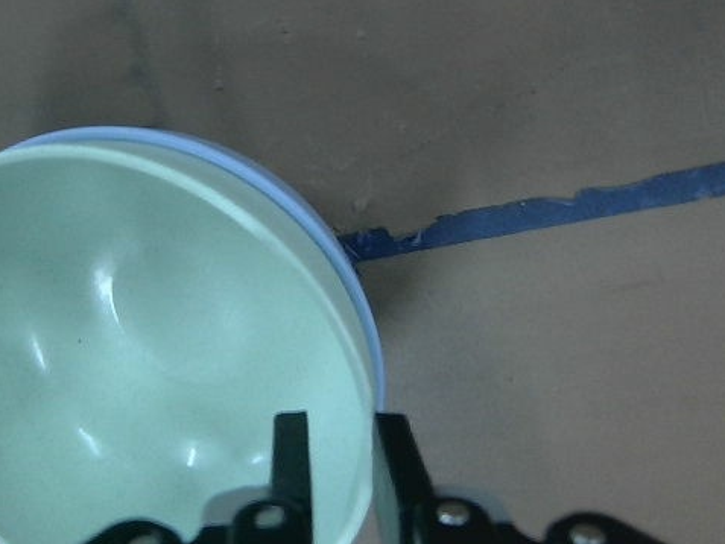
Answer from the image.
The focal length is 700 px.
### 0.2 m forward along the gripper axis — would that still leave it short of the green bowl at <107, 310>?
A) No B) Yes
A) No

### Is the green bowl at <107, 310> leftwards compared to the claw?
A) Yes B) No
A) Yes

